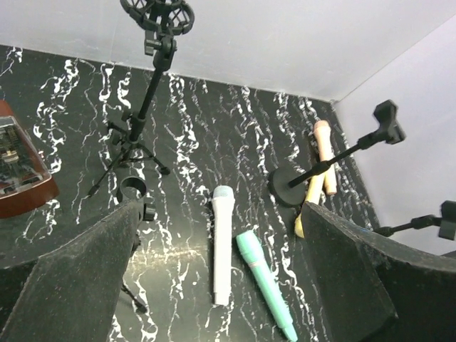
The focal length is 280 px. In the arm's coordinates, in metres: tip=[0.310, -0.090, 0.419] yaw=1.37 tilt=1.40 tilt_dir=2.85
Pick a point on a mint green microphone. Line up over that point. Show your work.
Mint green microphone: at (249, 245)
Where the gripper would land: (110, 286)
Gap right in the image ≈ 0.248 m
Gap up in the image ≈ 0.088 m
Image right, in the arm's axes = (cos(yaw), sin(yaw)) = (cos(1.37), sin(1.37)) = (0.199, 0.980)
Image up, in the arm's axes = (-sin(yaw), cos(yaw)) = (-0.980, 0.199)
Move = gap right * image right + gap up * image up = 0.248 * (0.199, 0.980) + 0.088 * (-0.980, 0.199) = (-0.037, 0.261) m
Goal = tip + move = (0.310, -0.090) + (-0.037, 0.261) = (0.273, 0.171) m
Length of the move = sqrt((-0.037)^2 + 0.261^2) = 0.264 m
Lined up to begin with (within 0.02 m)? 0.264 >= 0.02, so no
